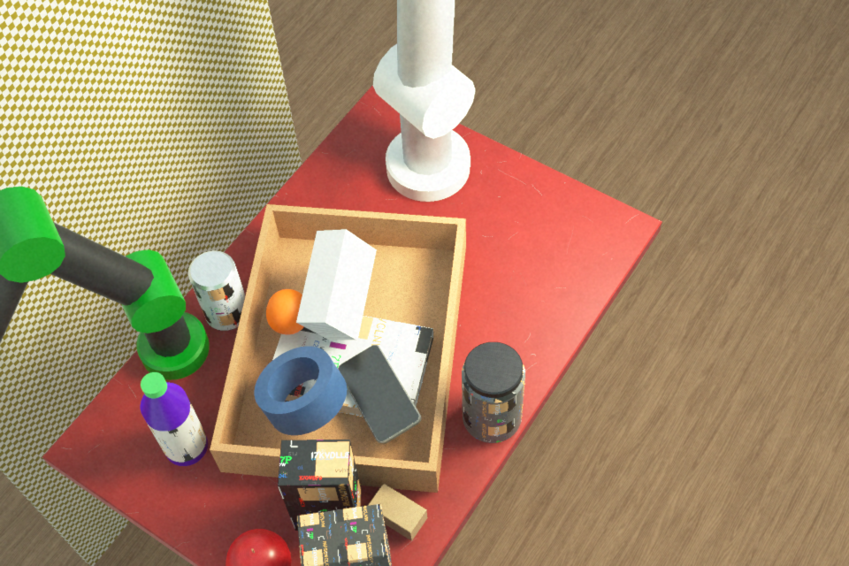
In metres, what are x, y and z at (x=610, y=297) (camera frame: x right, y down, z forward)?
(0.276, 0.022, 1.670)

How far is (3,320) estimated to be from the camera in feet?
4.409

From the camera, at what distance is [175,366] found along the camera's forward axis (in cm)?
159.6

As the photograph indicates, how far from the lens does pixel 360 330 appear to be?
1.619 metres

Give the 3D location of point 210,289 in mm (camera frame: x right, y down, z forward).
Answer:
(-298, 9, 1562)

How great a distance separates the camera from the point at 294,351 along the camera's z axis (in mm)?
1544

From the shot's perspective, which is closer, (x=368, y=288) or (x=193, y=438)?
(x=193, y=438)

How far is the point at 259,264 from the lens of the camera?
5.359 ft

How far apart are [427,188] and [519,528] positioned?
928 millimetres

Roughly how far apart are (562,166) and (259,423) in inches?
58.83

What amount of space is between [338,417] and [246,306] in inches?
8.07

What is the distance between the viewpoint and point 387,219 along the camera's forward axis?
1.669 meters

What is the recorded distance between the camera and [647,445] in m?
2.454

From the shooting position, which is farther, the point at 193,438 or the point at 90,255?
the point at 193,438

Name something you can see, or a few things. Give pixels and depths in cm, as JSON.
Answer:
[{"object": "can", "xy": [217, 289], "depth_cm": 156.5}, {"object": "jar", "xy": [493, 392], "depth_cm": 142.5}]

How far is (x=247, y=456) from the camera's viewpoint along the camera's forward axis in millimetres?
1487

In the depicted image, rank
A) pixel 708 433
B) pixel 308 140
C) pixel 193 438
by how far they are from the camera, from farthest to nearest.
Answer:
1. pixel 308 140
2. pixel 708 433
3. pixel 193 438

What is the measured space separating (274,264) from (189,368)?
0.214m
